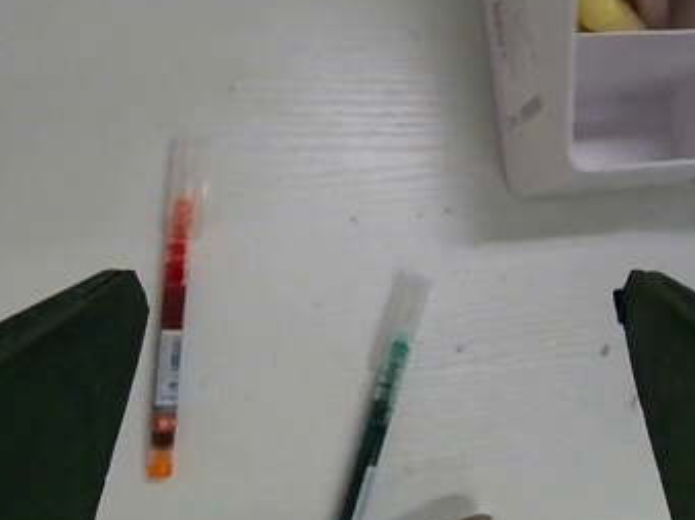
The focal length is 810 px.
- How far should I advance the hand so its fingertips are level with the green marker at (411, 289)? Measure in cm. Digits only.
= 11.1
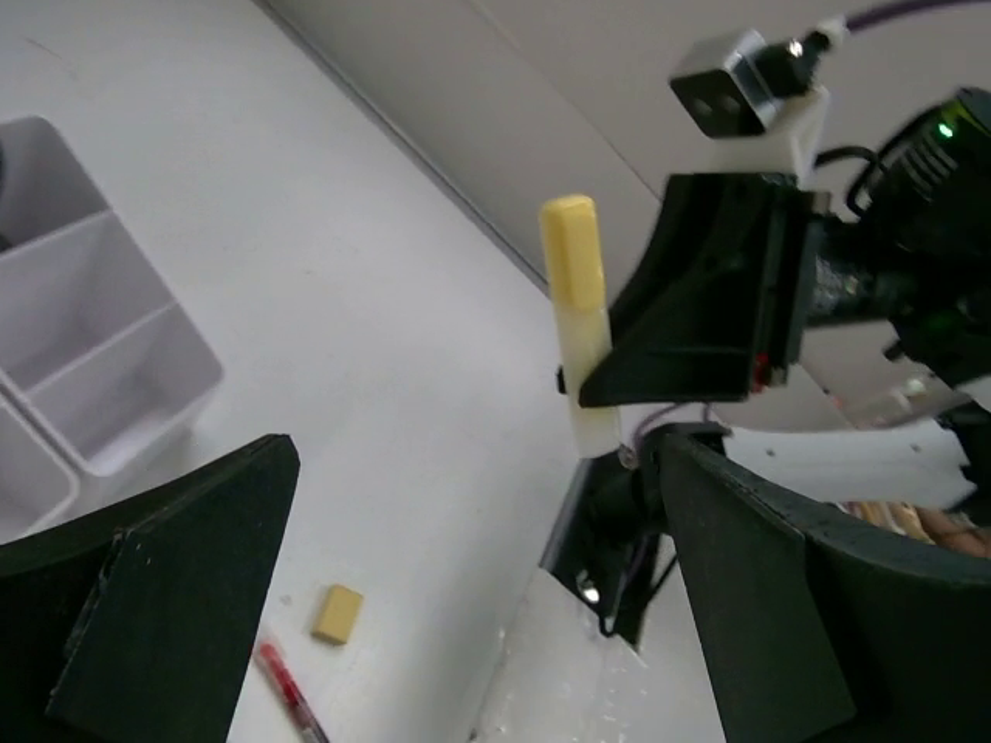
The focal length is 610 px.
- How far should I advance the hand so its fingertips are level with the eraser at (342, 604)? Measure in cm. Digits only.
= 5.3
